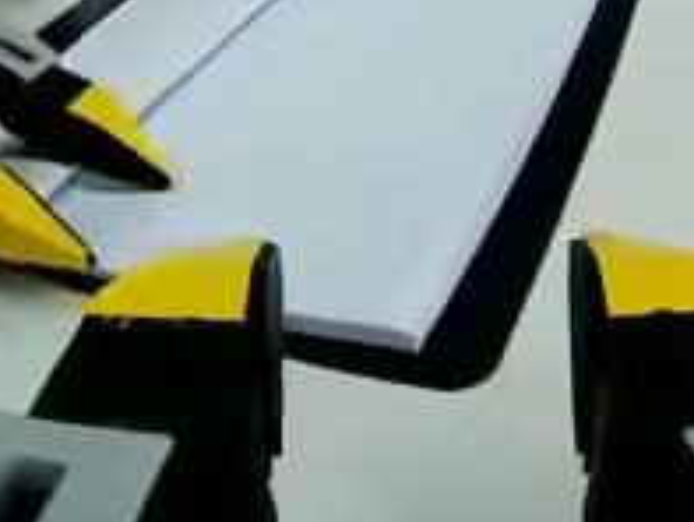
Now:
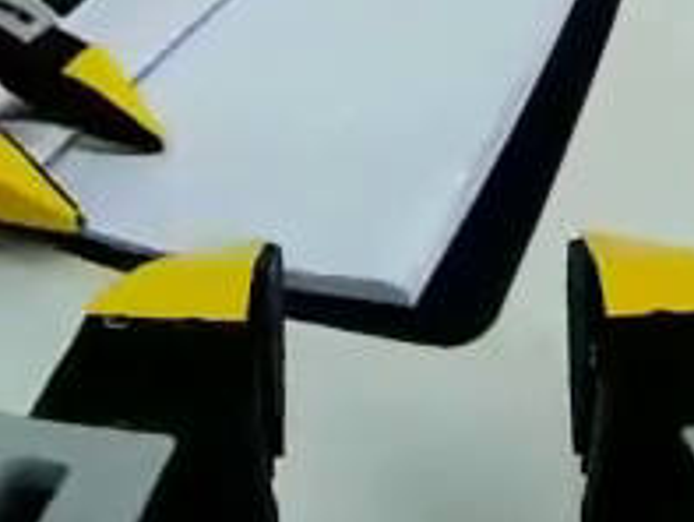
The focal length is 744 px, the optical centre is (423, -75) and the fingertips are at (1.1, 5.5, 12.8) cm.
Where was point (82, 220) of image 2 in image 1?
[92, 258]
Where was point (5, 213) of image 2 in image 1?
[10, 251]
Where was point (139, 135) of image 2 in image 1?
[145, 173]
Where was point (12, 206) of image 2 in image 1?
[18, 244]
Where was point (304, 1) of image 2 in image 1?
[307, 42]
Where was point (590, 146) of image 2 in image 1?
[592, 187]
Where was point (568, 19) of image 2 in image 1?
[572, 65]
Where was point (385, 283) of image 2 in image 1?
[390, 329]
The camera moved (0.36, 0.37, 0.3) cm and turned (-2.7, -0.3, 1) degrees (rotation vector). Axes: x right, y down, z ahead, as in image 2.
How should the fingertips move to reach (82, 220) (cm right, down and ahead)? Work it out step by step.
In image 1: (92, 258)
Lens distortion: too large to triangulate
Depth by eye ~ 21.2 cm
Right of the camera ~ -11.2 cm
Down from the camera ~ 9.7 cm
Offset = (right, down, depth) - fingertips = (-11.2, 9.7, 21.2) - (1.1, 5.5, 12.8) = (-12.3, 4.2, 8.4) cm
Would closing now pinch that exact spot? no
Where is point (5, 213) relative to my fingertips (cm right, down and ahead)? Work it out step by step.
In image 1: (10, 251)
Lens distortion: too large to triangulate
Depth by eye ~ 20.7 cm
Right of the camera ~ -14.0 cm
Down from the camera ~ 9.6 cm
Offset = (right, down, depth) - fingertips = (-14.0, 9.6, 20.7) - (1.1, 5.5, 12.8) = (-15.1, 4.1, 7.9) cm
Would closing now pinch that exact spot? no
